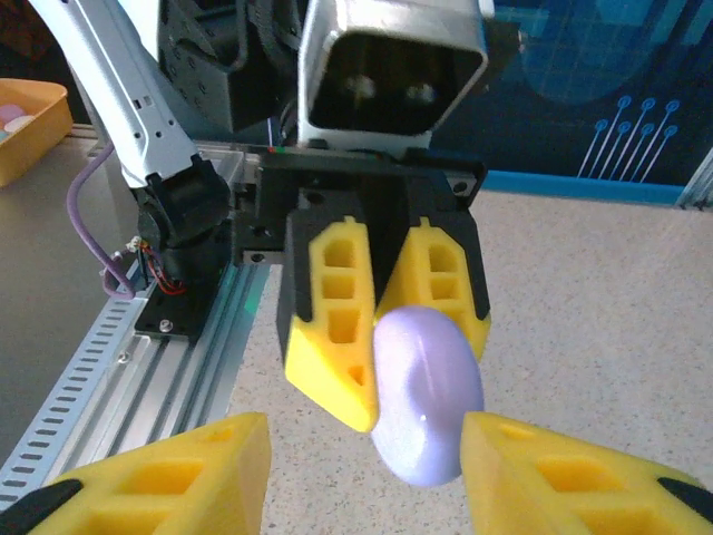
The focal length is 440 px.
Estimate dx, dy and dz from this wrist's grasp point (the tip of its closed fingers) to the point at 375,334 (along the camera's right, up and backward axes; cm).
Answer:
(0.4, 1.6, -3.7)

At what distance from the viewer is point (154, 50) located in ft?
0.879

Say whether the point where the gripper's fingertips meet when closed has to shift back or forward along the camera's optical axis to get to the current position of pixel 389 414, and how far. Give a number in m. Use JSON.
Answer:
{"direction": "forward", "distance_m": 0.027}

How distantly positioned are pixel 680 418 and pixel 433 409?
1.497 feet

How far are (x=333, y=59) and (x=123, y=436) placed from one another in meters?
0.402

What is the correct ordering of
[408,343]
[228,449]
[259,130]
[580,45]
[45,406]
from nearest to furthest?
[228,449] < [408,343] < [45,406] < [580,45] < [259,130]

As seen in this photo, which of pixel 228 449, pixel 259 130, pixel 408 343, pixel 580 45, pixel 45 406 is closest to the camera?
pixel 228 449

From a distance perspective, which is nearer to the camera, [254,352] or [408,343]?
[408,343]

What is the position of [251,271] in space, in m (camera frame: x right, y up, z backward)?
(-0.134, 0.001, -0.546)

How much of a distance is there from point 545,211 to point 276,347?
463 mm

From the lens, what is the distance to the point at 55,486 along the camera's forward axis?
6.3 cm

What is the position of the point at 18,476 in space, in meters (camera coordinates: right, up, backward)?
(-0.284, -0.171, -0.361)

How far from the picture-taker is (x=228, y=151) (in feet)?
2.432

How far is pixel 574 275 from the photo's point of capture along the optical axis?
1.877 feet

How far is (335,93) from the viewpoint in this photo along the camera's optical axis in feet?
0.398

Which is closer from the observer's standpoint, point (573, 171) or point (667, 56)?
point (667, 56)

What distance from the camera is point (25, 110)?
745 mm

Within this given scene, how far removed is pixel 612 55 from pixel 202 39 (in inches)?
24.83

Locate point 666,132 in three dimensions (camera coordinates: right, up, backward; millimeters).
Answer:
(500, 227, -699)

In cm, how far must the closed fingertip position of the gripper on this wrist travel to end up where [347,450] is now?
32.5

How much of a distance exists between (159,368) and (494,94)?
60.6cm

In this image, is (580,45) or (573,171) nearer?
(580,45)

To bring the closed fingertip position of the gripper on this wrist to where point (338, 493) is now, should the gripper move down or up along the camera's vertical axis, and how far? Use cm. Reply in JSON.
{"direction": "down", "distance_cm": 15.2}

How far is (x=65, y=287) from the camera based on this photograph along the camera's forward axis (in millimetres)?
511

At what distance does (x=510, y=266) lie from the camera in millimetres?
576

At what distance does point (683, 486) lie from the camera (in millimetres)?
60

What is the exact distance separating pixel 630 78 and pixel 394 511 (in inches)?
26.75
